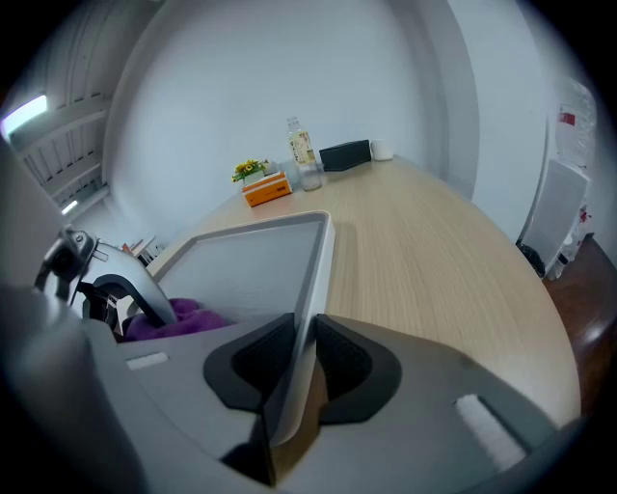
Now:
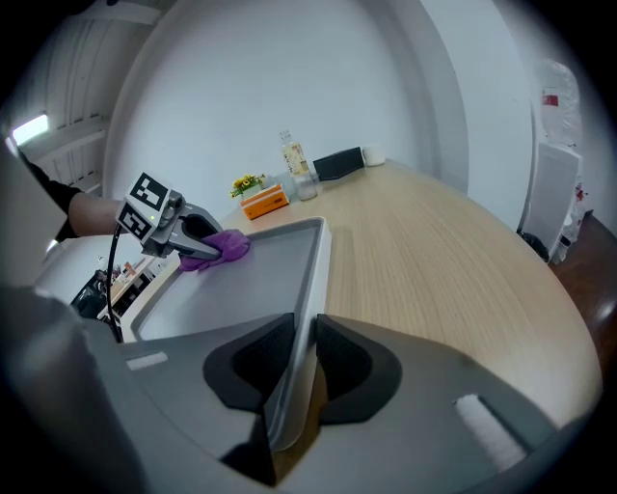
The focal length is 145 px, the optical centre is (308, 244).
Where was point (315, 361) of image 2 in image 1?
[315, 359]
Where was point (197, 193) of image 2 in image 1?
[198, 176]
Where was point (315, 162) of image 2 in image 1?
[322, 152]
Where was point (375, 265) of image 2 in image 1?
[377, 266]
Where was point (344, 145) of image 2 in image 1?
[353, 137]
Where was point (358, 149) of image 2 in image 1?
[366, 141]
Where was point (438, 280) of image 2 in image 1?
[438, 286]
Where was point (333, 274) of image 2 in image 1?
[334, 271]
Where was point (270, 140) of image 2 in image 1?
[276, 125]
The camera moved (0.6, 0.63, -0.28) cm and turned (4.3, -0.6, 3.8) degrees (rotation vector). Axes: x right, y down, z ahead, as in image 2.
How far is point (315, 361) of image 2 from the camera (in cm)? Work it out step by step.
Same point in image 1: (315, 359)
Lens distortion: too large to triangulate
Depth ≈ 9.9 cm
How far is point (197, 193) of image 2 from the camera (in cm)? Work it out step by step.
Same point in image 1: (198, 176)
Lens distortion: too large to triangulate
Depth ≈ 101.5 cm
